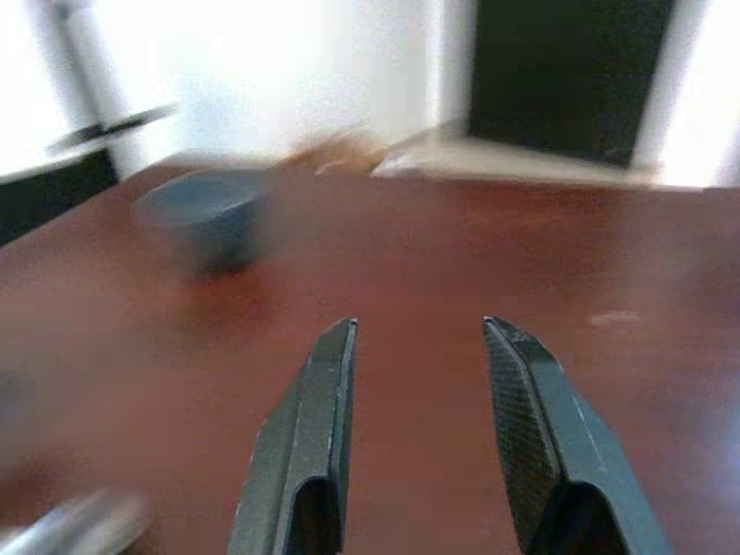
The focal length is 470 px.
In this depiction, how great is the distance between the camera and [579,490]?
6.4cm

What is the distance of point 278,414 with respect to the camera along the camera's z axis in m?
0.074

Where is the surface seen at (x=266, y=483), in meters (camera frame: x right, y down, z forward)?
(-0.014, 0.029, 0.064)

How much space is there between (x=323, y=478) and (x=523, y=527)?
3.5 cm

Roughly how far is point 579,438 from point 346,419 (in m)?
0.036

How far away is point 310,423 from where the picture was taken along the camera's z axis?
0.071m

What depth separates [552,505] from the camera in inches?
2.63

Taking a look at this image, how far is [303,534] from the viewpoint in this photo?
0.063 meters

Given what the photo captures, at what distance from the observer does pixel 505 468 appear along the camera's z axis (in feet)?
0.280

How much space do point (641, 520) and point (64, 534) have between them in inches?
9.13

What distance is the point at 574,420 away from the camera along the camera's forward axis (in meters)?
0.071

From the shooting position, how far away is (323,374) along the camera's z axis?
0.081 metres

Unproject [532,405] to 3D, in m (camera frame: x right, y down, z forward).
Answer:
(0.026, 0.022, 0.075)

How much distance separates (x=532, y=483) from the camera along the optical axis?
0.235 ft

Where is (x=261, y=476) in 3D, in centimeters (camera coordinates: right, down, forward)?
(-1.5, 2.9, 6.5)
